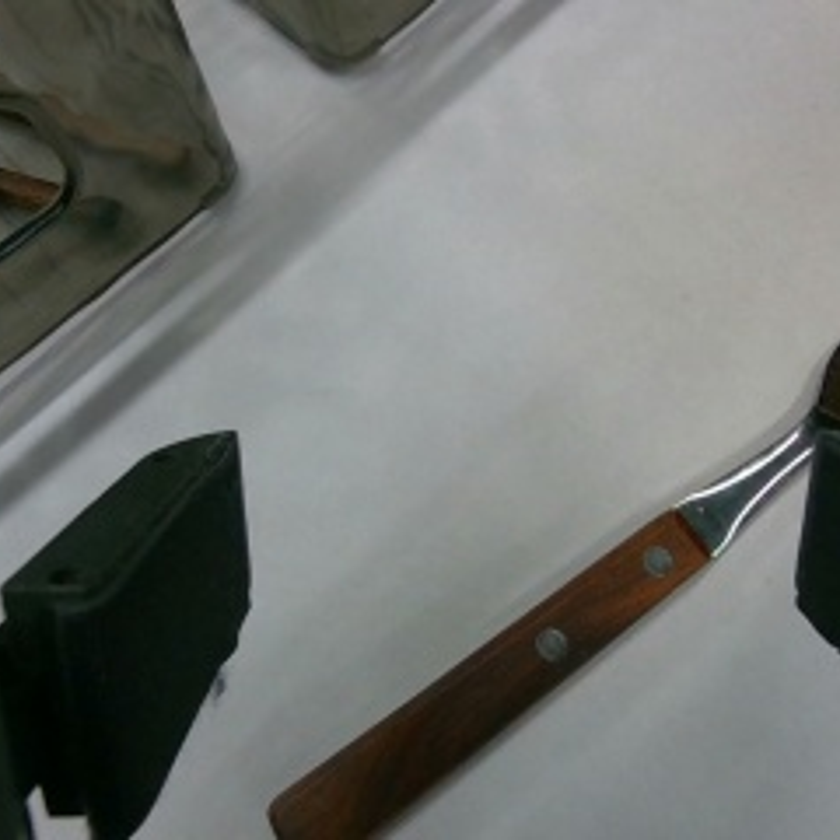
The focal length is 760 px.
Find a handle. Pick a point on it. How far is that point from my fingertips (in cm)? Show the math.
Where the fingertips would meet: pixel (529, 471), depth: about 11.4 cm
Handle: pixel (407, 754), depth: about 14.4 cm
Ahead = object depth - fingertip depth = 14.4 - 11.4 = 3.0 cm
Right of the fingertips: about -2.1 cm
Down from the fingertips: about 5.6 cm
Total distance = sqrt(ahead^2 + right^2 + down^2) = sqrt(3.0^2 + (-2.1)^2 + 5.6^2) = 6.7 cm
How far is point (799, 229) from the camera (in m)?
0.183
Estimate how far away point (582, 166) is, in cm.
18.8
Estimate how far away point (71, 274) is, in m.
0.162
